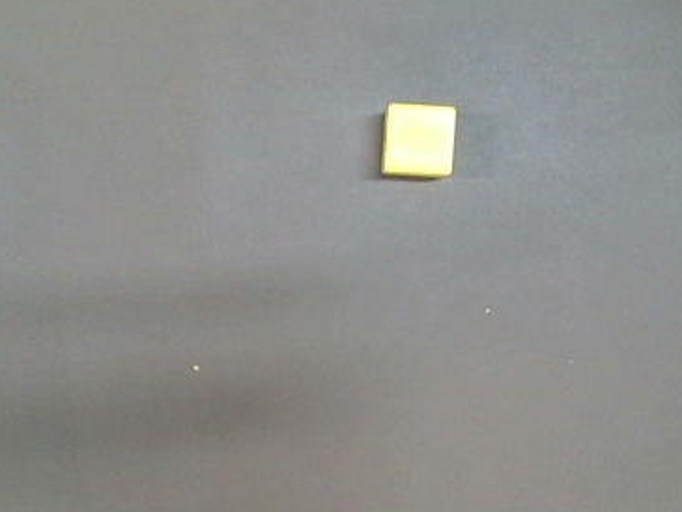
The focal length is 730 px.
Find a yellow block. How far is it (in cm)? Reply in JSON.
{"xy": [417, 141], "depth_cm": 52.5}
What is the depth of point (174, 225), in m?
0.590
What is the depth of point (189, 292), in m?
0.598
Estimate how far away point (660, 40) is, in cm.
55.2
